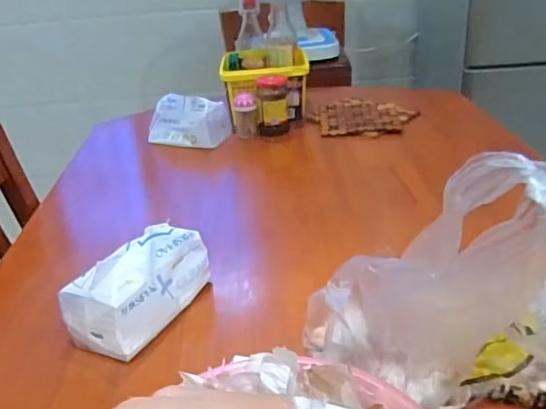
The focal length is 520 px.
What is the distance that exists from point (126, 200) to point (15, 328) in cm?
31.1

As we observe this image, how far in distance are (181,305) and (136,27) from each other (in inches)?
68.30

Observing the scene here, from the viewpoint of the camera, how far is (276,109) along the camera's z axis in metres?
1.061

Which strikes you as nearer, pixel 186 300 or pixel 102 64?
pixel 186 300

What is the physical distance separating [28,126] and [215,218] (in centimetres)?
150.7

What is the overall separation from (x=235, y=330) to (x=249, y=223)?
22.8 centimetres

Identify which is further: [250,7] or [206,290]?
[250,7]

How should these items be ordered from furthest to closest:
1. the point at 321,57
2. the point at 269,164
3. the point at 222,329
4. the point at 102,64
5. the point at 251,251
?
the point at 102,64
the point at 321,57
the point at 269,164
the point at 251,251
the point at 222,329

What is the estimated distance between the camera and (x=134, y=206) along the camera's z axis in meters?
0.872

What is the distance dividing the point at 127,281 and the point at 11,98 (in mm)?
1708

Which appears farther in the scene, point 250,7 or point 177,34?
point 177,34

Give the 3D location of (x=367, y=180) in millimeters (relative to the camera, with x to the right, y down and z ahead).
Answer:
(155, -39, 865)

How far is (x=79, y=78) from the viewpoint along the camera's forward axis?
2.031 m

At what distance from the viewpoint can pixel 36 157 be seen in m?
2.011

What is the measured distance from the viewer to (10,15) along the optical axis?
6.135ft

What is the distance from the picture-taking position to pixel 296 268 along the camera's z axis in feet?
2.213

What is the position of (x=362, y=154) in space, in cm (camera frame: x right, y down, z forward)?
(16.6, -9.4, 97.6)

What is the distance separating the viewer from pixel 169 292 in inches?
23.06

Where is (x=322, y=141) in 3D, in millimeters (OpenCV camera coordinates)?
(98, -126, 1045)

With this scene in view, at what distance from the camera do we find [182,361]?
21.35 inches

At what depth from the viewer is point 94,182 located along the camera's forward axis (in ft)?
2.763

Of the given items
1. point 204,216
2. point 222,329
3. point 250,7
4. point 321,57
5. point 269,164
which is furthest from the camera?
point 321,57

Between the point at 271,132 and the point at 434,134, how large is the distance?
1.073 ft
